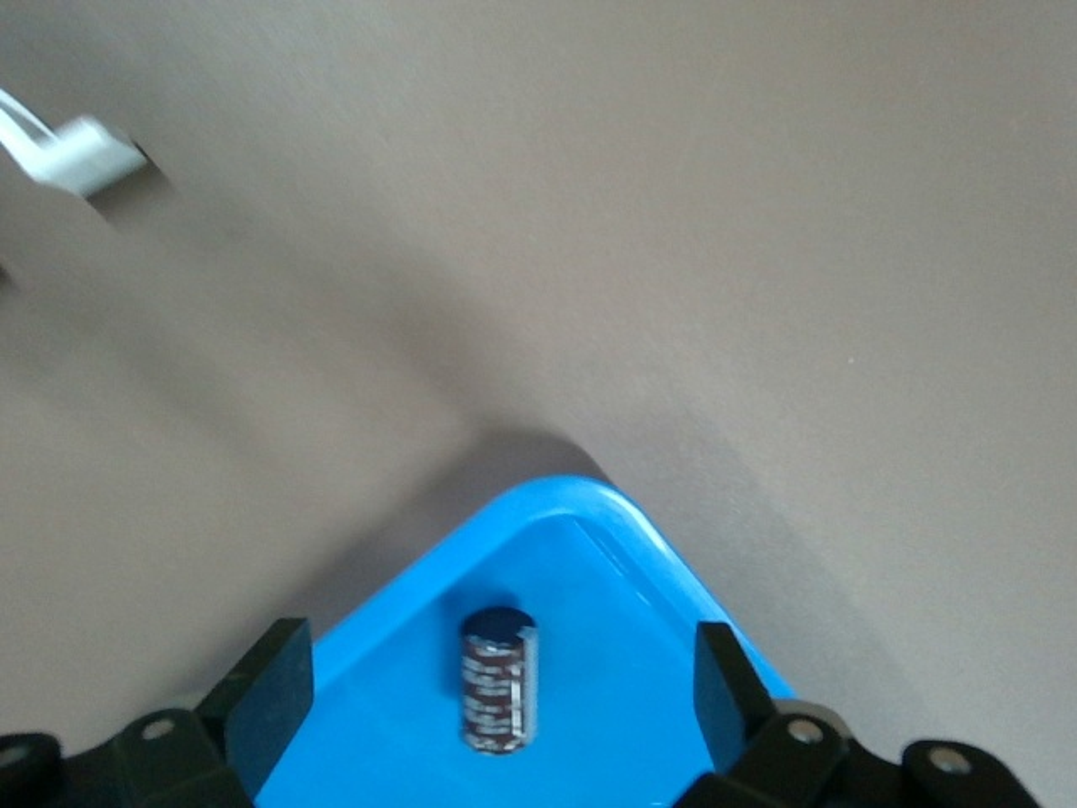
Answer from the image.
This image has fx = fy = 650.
Estimate the distance from the camera to the capacitor @ x=500, y=680.
=> roughly 23.4cm
Estimate the distance from the camera to the tray @ x=650, y=625.
=> roughly 26.9cm
What width must the gripper clear to close on the capacitor @ x=500, y=680?
=> roughly 2.7cm
Give an estimate of the overall length of the capacitor @ x=500, y=680.
=> roughly 5.3cm
how far between the tray @ x=650, y=625 and the capacitor @ x=500, y=680
=> roughly 6.9cm
